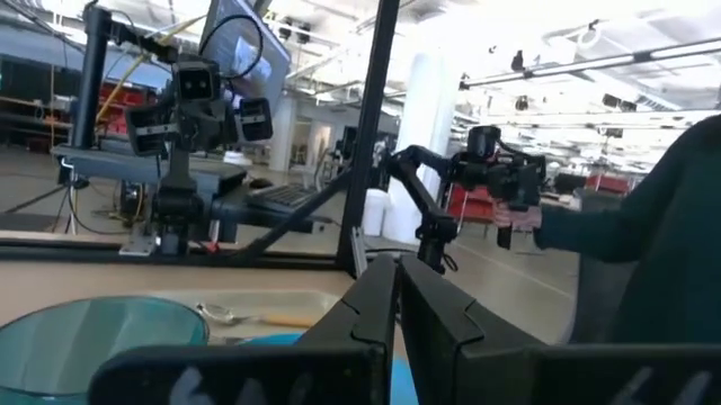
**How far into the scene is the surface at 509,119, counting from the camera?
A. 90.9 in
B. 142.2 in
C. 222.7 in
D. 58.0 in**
C

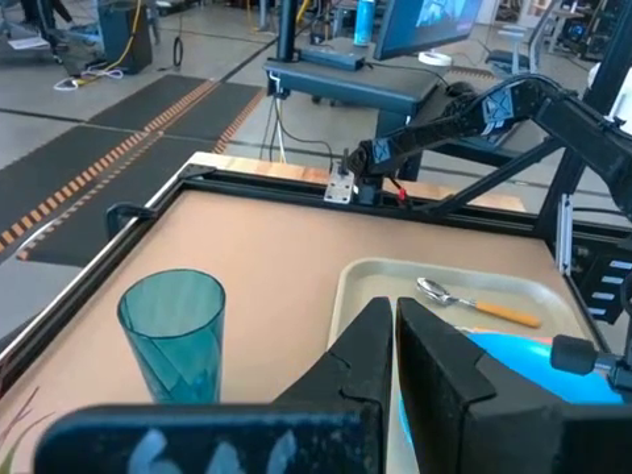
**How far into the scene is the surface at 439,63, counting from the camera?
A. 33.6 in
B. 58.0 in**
B

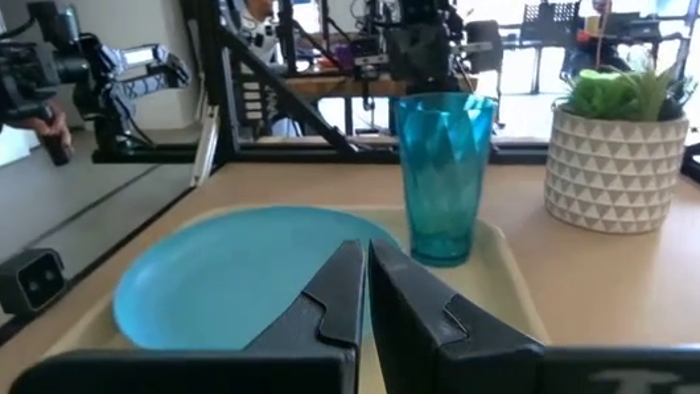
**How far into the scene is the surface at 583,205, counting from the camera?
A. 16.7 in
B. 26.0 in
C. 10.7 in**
A

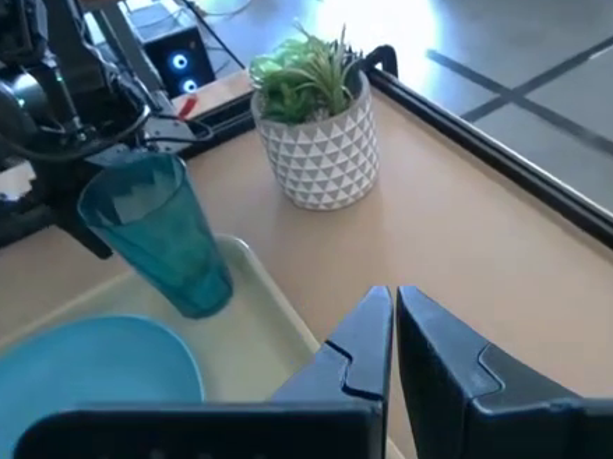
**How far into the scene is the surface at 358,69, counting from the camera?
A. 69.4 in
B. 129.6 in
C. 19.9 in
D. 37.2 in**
C

